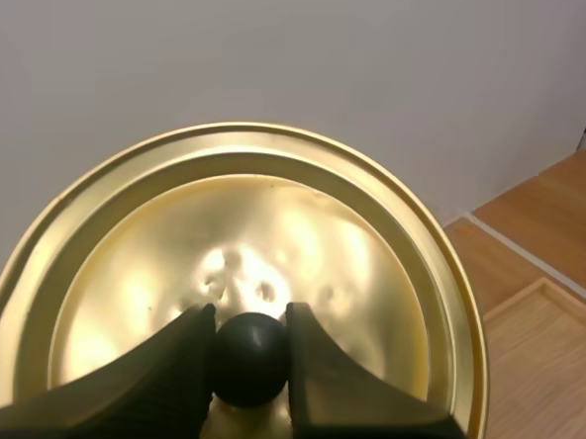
Which object, point (545,371) or point (550,105), has more distance to the camera?
Point (550,105)
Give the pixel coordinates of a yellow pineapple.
No yellow pineapple visible
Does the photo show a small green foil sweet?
No
ok so the round golden metal lid at (266,224) and point (531,60), which one is further away from the camera in this shot
Point (531,60)
How far is point (95,331) to point (50,169)? Roughly is fine.
172 mm
